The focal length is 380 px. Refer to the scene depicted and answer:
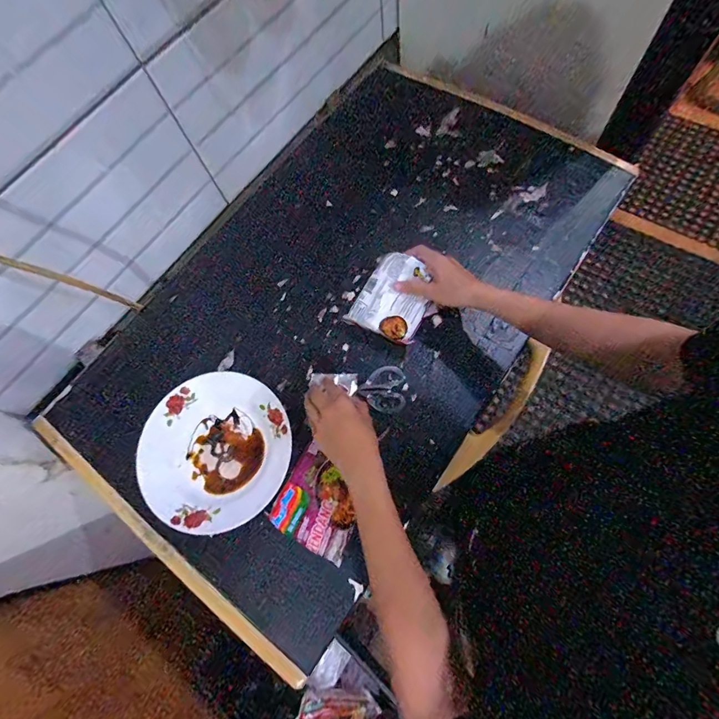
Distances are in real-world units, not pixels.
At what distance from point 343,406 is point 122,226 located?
455mm

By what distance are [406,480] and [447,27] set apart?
0.956m

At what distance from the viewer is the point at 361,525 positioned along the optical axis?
389 mm

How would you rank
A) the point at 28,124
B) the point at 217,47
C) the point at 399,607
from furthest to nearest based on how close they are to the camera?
the point at 217,47, the point at 28,124, the point at 399,607

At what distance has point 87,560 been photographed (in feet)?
2.581

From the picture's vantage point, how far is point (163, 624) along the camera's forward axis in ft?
3.092

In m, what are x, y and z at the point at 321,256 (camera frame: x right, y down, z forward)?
(-0.062, -0.170, 0.619)

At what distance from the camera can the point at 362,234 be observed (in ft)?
2.061

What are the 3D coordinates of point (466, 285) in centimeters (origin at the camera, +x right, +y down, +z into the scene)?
(14.0, -9.6, 49.2)

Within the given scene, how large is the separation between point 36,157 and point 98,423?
1.174 feet

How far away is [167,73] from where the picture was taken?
51.6 centimetres

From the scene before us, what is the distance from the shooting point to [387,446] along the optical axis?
1.710ft

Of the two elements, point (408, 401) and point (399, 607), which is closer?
point (399, 607)

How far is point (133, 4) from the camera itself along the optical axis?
447 millimetres

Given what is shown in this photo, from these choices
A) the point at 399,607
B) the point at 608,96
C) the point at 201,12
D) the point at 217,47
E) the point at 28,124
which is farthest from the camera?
the point at 608,96

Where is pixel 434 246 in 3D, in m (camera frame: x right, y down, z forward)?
(0.124, -0.188, 0.624)

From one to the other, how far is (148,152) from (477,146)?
0.537 meters

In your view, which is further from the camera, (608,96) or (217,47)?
(608,96)

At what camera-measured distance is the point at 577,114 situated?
2.777 feet

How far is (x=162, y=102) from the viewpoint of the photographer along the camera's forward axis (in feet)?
1.748

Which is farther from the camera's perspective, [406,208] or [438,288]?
[406,208]

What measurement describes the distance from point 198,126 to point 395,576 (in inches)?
26.98

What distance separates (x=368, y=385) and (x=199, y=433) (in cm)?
24.8
